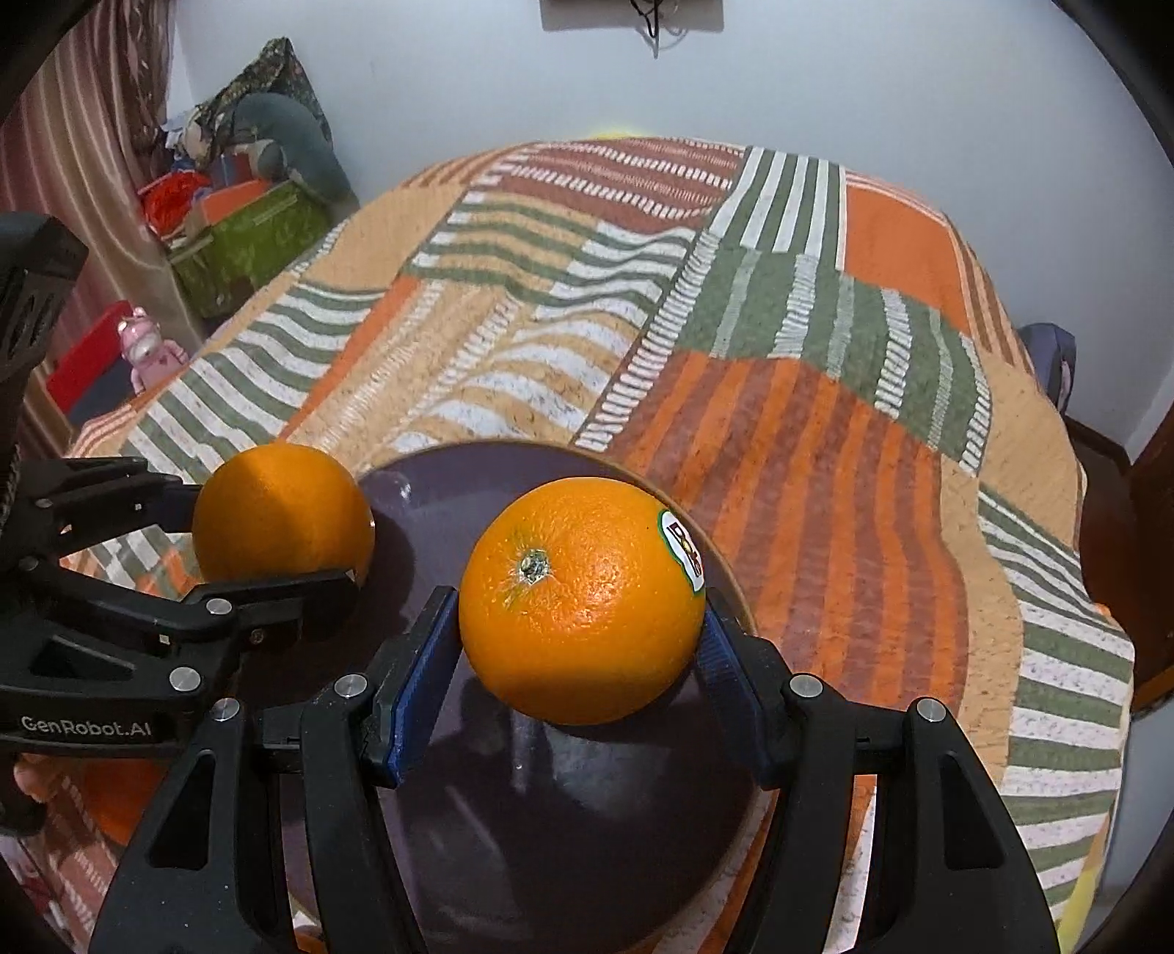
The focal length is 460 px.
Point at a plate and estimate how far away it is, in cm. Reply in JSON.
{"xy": [441, 492], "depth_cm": 17.1}
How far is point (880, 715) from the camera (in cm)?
6.2
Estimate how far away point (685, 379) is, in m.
0.212
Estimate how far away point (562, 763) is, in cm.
11.6
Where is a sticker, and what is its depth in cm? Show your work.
Position in the image: (682, 552)
Endpoints: (663, 510), (703, 586)
Size in pixels = sqrt((703 - 663)**2 + (586 - 510)**2) = 86 px
Actual size ~ 2.0 cm
Distance = focal length * actual size / size in pixels = 460 * 2.0 / 86 = 10.7 cm
